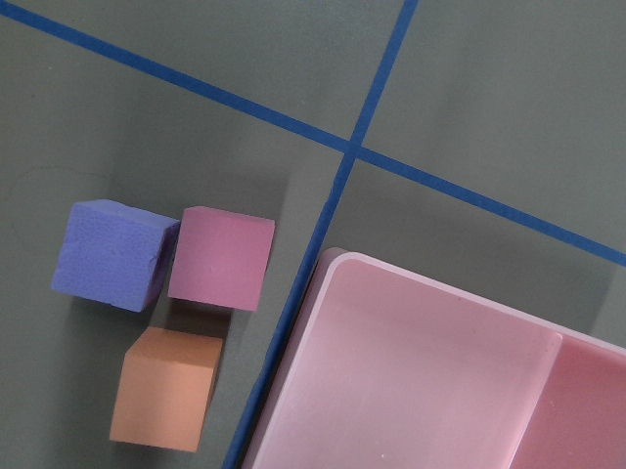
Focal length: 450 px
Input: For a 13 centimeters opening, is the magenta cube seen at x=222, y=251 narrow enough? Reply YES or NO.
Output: YES
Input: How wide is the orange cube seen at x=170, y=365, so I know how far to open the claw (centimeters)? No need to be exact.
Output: 6
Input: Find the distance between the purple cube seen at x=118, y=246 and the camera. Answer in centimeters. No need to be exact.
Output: 29
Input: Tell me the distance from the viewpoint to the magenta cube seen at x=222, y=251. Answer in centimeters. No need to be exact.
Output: 30
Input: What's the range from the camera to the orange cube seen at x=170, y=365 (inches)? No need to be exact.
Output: 12
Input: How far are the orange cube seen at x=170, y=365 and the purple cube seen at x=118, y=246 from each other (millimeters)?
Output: 86
